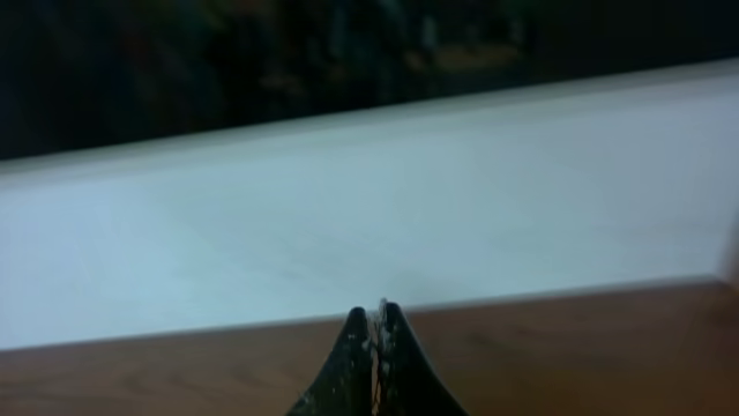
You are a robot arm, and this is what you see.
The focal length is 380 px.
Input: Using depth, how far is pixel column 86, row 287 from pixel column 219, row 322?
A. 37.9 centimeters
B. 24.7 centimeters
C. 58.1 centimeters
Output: B. 24.7 centimeters
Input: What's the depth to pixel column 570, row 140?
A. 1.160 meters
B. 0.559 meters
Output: B. 0.559 meters
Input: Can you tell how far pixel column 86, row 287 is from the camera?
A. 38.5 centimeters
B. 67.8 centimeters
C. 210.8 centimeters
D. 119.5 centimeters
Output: B. 67.8 centimeters
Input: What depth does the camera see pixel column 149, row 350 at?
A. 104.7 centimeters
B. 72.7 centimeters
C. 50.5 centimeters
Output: B. 72.7 centimeters
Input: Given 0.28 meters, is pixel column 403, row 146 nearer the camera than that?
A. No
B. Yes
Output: A. No
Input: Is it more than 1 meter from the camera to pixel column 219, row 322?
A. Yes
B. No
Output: B. No
